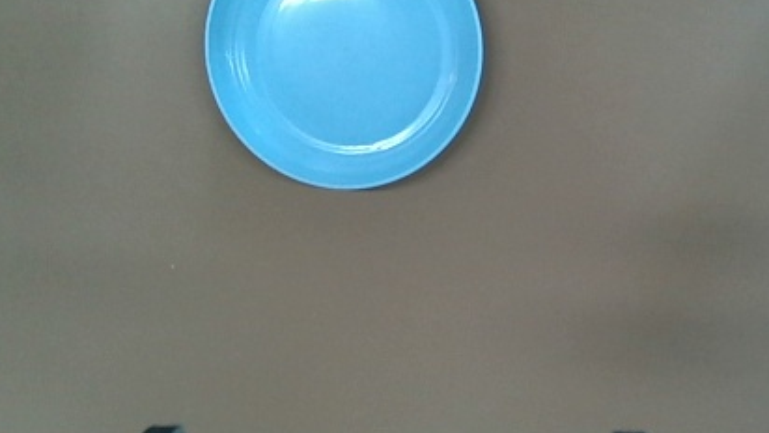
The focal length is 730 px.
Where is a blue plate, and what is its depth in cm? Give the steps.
Location: (346, 49)
Edge pixels: (204, 48), (484, 48)
Apparent span = 484 - 204 = 280 px
True span ≈ 20.2 cm
Distance from the camera = focal length * true span / apparent span = 730 * 20.2 / 280 = 52.7 cm
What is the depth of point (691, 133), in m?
0.543
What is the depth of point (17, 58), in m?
0.545
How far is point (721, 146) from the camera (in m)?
0.544
